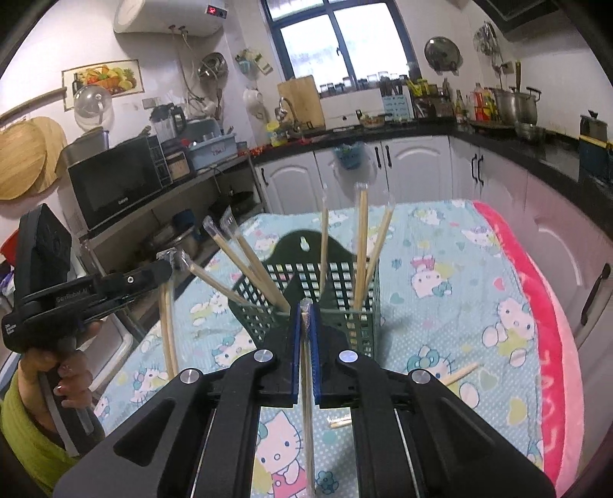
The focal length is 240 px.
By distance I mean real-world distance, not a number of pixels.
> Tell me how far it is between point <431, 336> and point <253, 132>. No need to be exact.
about 184 cm
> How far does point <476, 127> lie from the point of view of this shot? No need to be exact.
about 74 cm
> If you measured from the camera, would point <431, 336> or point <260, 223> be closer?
point <431, 336>
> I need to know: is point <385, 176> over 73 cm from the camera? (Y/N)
Y
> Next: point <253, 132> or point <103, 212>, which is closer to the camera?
point <103, 212>
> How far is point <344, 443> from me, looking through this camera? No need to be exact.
about 19 cm
